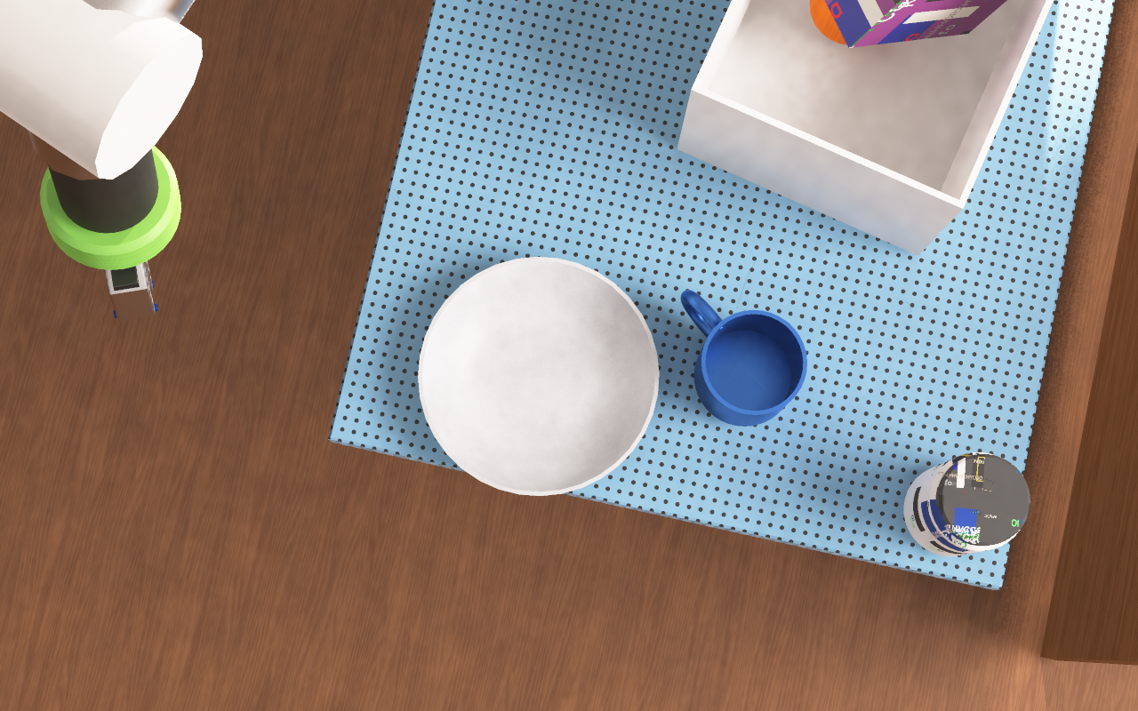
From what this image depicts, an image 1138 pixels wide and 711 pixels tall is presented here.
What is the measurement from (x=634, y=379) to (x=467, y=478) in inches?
33.34

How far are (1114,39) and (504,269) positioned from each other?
3.868 feet

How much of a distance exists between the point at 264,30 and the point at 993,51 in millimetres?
1098

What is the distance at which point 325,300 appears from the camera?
233.4 cm

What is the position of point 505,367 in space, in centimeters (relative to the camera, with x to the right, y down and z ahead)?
(-4.8, 0.9, 150.0)

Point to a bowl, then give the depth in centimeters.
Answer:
(538, 376), 149.9 centimeters

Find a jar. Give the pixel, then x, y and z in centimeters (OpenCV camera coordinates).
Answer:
(967, 505), at (27.0, 10.2, 135.8)

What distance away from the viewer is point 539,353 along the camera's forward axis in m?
1.501

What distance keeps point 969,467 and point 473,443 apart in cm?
36.3

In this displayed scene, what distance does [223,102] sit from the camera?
236.6 centimetres

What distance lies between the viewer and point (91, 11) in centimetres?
90.6

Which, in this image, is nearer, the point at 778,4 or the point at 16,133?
the point at 778,4

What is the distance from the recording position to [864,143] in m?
1.525

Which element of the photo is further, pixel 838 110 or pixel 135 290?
pixel 838 110

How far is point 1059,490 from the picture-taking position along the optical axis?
2.307 metres

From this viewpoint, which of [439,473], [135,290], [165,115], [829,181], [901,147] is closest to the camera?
[165,115]

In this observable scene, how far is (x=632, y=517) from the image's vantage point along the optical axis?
230.1 centimetres

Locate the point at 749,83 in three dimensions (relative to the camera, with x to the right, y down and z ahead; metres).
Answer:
(0.138, -0.208, 1.531)

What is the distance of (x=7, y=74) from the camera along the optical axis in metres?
0.908
